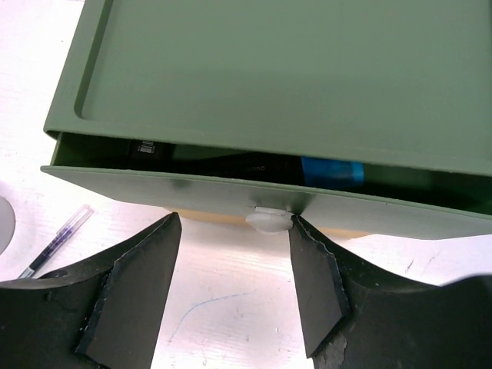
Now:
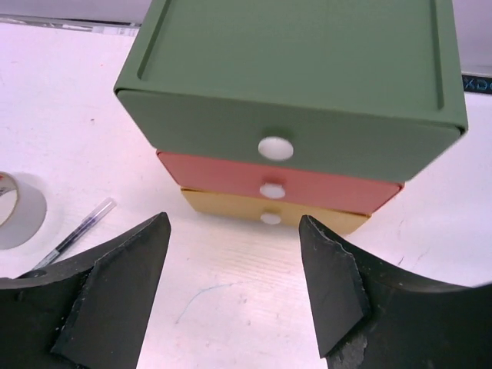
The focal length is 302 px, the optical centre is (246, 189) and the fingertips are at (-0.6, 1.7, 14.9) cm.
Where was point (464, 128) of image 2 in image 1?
out of view
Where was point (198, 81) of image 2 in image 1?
[163, 116]
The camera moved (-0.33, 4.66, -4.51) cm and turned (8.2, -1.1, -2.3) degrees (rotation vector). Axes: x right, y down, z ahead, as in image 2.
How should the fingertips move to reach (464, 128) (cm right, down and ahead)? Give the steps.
In image 1: out of view, so can't triangulate
Estimated depth ≈ 14.4 cm
Right of the camera ≈ 10.6 cm
Down from the camera ≈ -2.9 cm
Offset = (right, down, depth) - fingertips = (10.6, -2.9, 14.4) - (-0.6, 1.7, 14.9) = (11.2, -4.6, -0.5) cm
Between the fingers? no
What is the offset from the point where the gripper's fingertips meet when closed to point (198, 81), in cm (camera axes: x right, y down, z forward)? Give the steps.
In image 1: (163, 116)
Lens distortion: small
With the camera's turn undone = (163, 116) rotated by (-8.2, 1.1, 2.3) degrees = (173, 158)
Disparity in y = 158 - 81 = 77 px
Pixels from centre = 158 - 189 = -31 px
Depth = (focal length × move down - pixels from centre × move ahead) / disparity = (302 × 4.66 - (-31) × (-4.51)) / 77 = (1407.32 - 139.81) / 77 = 1267.51 / 77 = 16.5 cm
Right of the camera = (x - centre x) × depth / focal length = (198 - 246) × 16.5 / 302 = -2.6 cm
Down from the camera = (y - centre y) × depth / focal length = (81 - 189) × 16.5 / 302 = -5.9 cm
Offset = (right, down, depth) - fingertips = (-2.6, -5.9, 16.5) - (-0.6, 1.7, 14.9) = (-2.0, -7.6, 1.6) cm
Between the fingers? no
